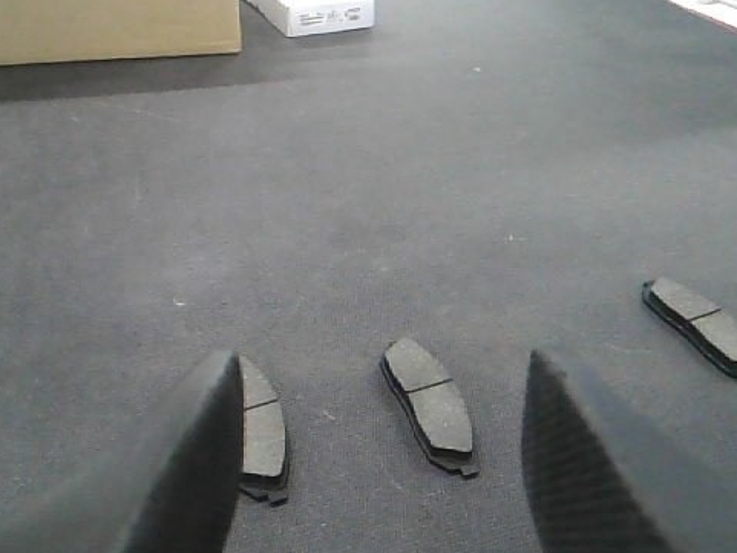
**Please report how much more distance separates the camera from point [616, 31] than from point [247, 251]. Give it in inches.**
20.0 inches.

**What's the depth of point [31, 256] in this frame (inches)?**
24.0 inches.

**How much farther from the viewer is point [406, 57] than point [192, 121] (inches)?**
7.3 inches.

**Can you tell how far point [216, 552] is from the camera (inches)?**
4.5 inches.

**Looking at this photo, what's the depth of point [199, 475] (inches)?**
4.0 inches.

